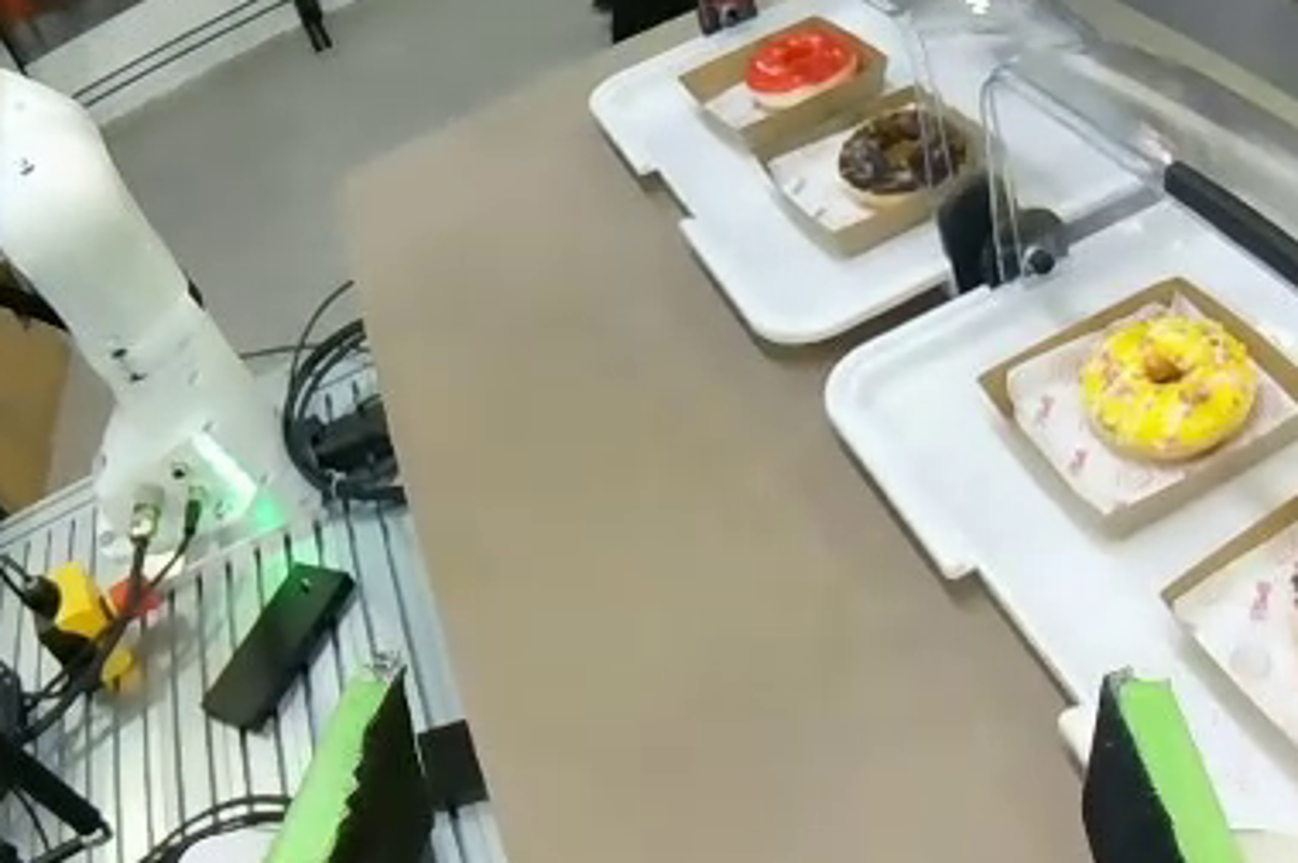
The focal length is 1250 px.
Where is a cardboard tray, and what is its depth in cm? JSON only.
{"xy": [768, 131], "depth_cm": 95.6}
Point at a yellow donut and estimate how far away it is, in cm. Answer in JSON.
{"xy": [1169, 385], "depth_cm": 62.3}
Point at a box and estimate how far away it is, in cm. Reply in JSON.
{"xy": [1111, 488], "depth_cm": 62.6}
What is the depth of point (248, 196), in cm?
316.2
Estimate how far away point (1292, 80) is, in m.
2.342
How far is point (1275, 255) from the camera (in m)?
0.439
